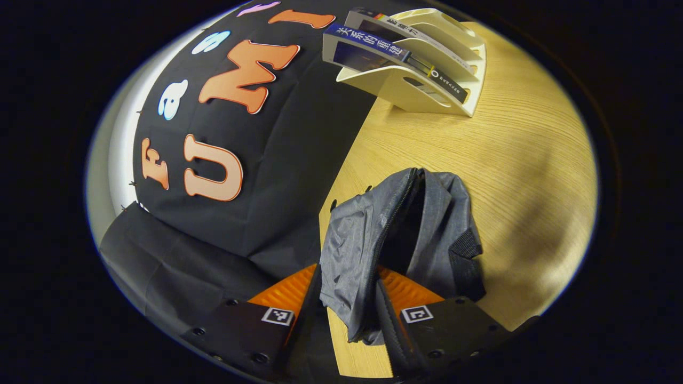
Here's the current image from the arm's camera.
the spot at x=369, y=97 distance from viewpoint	59.7 centimeters
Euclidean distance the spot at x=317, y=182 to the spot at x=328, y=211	15.9 centimeters
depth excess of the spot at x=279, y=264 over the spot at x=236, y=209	21.8 centimeters
